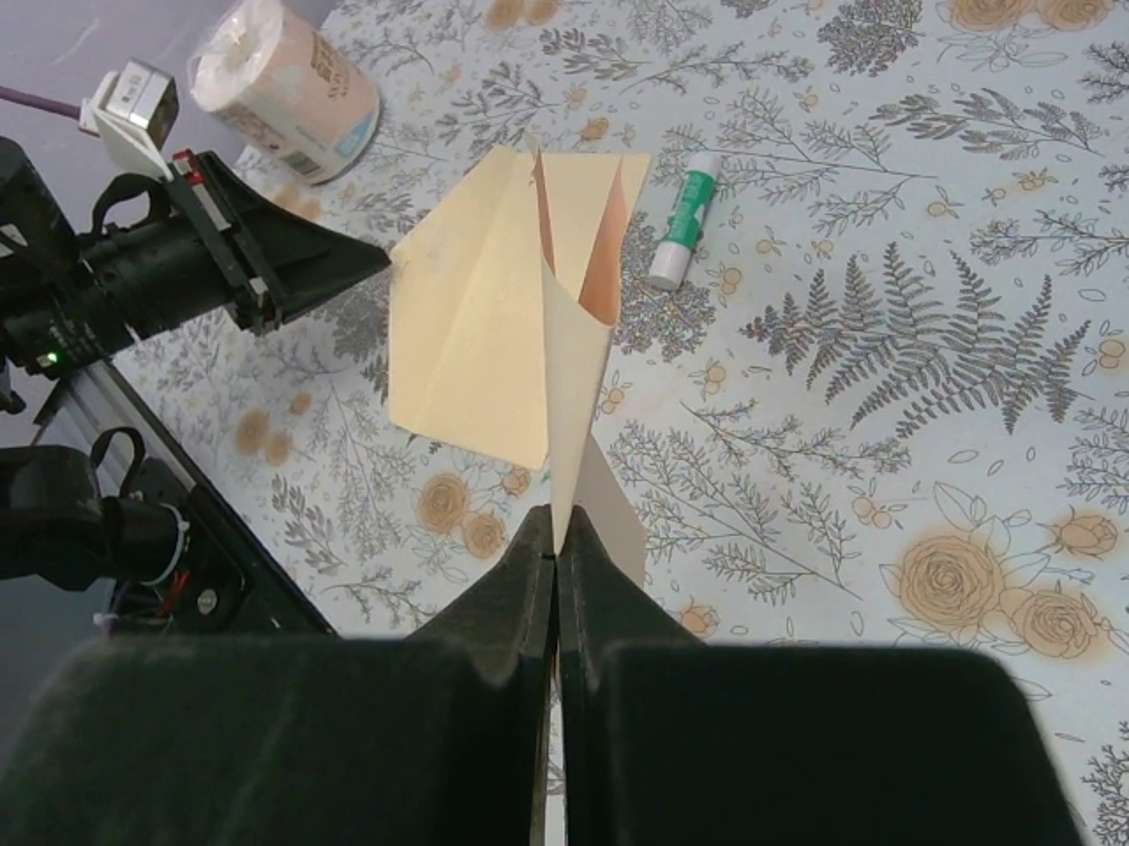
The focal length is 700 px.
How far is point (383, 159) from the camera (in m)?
0.586
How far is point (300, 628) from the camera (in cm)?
48.3
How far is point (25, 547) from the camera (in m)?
0.437
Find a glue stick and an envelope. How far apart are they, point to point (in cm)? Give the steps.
Glue stick: pixel (683, 224), depth ≈ 40.3 cm
Envelope: pixel (507, 274), depth ≈ 47.8 cm
Offset in the image plane ≈ 10.9 cm
Depth offset = 47.8 − 40.3 = 7.5 cm
Straight-line distance = √(offset in the image plane² + depth offset²) = √(10.9² + 7.5²) = 13.2 cm
